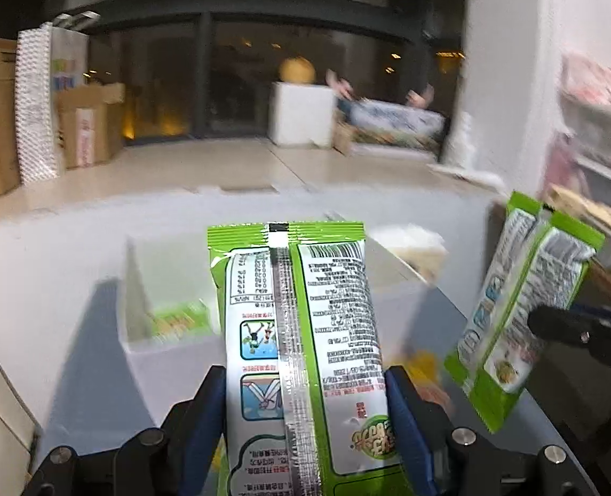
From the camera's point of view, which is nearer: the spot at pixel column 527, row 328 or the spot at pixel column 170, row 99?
The spot at pixel column 527, row 328
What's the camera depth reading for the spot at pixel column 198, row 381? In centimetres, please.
Around 23.4 cm
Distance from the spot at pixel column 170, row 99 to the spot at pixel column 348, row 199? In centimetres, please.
Around 69.6 cm
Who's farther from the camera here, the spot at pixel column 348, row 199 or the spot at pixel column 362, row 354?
The spot at pixel column 348, row 199
